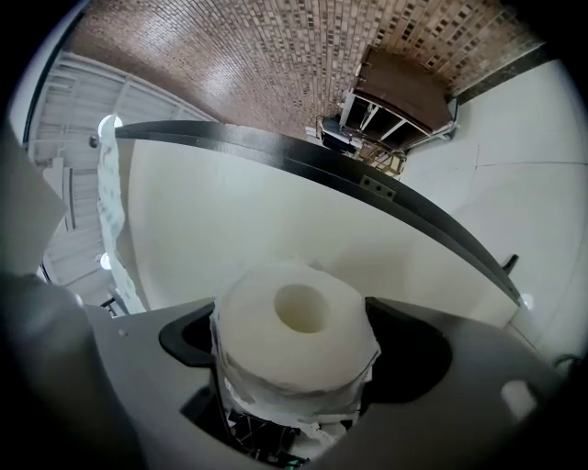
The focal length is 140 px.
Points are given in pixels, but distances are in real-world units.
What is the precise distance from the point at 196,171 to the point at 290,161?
127 millimetres

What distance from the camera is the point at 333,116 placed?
202.7cm

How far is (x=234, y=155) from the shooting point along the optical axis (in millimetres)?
139

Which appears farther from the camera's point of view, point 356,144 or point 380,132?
point 356,144

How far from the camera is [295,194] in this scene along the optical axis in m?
0.139

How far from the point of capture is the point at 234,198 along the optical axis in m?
0.152

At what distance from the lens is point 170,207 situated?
6.90 inches

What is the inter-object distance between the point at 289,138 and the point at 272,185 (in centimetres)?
5.5

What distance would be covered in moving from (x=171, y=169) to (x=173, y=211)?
6.5cm

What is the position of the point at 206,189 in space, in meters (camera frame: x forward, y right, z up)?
(0.156, -0.112, 0.052)

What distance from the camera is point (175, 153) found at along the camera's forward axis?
152 millimetres

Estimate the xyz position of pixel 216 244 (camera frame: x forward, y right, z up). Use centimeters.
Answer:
(17.2, -10.6, -1.9)

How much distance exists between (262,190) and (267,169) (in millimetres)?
23

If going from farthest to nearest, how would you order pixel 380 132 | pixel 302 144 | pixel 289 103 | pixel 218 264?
1. pixel 289 103
2. pixel 380 132
3. pixel 218 264
4. pixel 302 144

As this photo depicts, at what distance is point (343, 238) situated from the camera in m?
0.141

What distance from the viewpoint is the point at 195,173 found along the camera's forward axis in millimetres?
153
